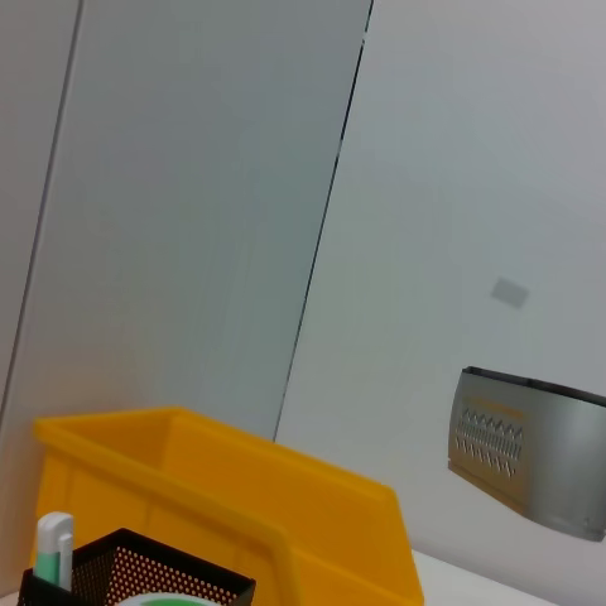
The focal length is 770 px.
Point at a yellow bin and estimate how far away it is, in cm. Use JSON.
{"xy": [106, 457], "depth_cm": 44.1}
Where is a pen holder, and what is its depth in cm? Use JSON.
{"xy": [126, 564], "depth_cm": 36.2}
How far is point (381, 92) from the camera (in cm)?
78.3
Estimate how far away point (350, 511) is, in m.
0.500
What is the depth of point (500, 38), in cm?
73.4
